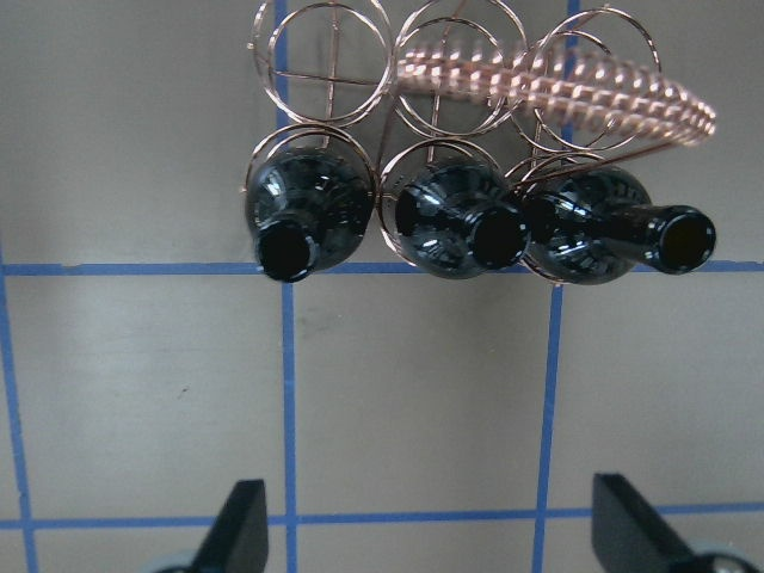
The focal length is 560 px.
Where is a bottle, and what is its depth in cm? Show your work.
Location: (598, 226)
Edge pixels: (610, 167), (623, 273)
Size in pixels = √((623 − 610)² + (273 − 167)²) = 107 px
Physical size ≈ 6.0 cm
Distance = focal length × physical size / size in pixels = 560 × 6.0 / 107 = 31.4 cm
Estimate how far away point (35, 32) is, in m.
0.435
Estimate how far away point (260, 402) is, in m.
0.501
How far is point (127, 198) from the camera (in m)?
0.462
